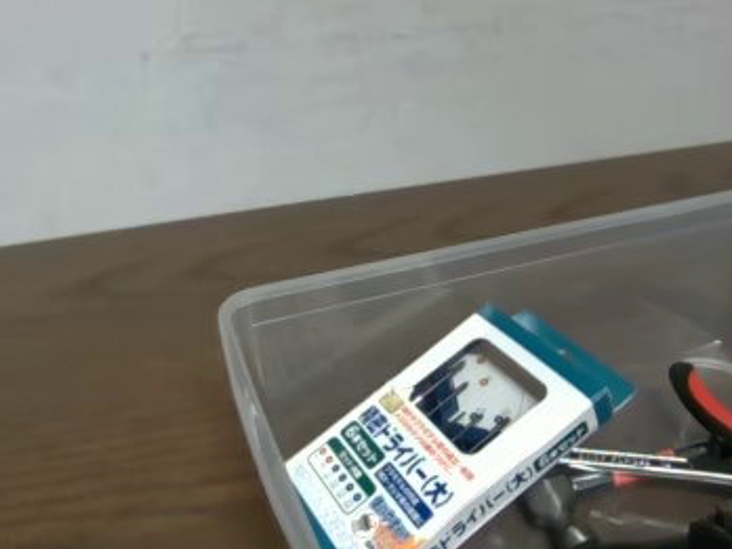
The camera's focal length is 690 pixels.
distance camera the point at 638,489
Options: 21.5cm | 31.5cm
31.5cm
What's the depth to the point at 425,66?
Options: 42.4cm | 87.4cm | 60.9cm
60.9cm
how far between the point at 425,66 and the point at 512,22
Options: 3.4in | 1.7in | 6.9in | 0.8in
3.4in
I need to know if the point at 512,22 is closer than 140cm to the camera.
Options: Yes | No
Yes
